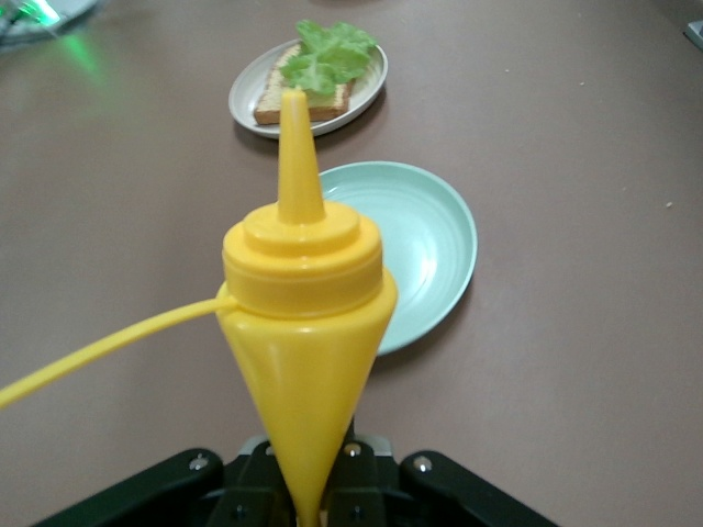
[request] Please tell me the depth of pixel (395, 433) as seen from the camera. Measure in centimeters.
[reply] 29.3 centimeters
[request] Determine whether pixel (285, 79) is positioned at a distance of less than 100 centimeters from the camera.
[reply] yes
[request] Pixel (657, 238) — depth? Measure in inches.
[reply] 13.1 inches
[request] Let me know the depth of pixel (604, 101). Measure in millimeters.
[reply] 429 millimeters
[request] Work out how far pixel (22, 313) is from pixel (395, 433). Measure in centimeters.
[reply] 39.6 centimeters
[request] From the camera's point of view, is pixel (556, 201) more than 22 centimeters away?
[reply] yes
